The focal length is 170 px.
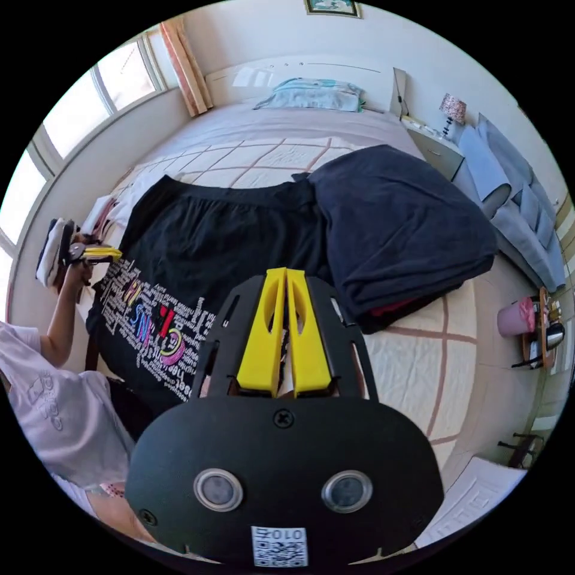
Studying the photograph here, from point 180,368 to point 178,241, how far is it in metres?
0.292

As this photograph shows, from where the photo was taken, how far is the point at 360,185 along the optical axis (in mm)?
257

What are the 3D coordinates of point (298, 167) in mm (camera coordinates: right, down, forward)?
(33, -381, 425)

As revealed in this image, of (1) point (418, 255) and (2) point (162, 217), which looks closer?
(1) point (418, 255)

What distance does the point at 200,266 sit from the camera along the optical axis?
0.317 meters

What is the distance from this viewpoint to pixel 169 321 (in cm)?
28.5

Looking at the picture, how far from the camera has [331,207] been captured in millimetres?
275

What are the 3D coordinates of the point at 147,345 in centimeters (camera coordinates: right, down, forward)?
(-30.4, 11.4, 27.5)

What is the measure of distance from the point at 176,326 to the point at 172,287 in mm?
88

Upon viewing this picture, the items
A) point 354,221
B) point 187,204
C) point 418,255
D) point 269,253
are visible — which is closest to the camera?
point 418,255

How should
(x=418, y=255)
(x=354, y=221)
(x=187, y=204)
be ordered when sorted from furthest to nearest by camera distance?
(x=187, y=204) > (x=354, y=221) > (x=418, y=255)

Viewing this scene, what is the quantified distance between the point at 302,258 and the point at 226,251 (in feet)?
0.524

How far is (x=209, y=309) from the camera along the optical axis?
0.286 m

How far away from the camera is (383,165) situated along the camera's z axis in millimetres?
246

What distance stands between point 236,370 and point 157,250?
45.2 cm

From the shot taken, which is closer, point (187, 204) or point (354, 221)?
point (354, 221)

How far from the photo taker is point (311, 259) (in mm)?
285

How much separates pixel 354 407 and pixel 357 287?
0.183m

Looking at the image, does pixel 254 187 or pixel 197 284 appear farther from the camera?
pixel 254 187

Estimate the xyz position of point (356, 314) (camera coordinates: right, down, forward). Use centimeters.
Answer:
(9.1, 2.8, 21.0)

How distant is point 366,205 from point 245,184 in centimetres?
35.3

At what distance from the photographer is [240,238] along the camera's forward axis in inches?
13.19

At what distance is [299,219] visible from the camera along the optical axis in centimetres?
31.8
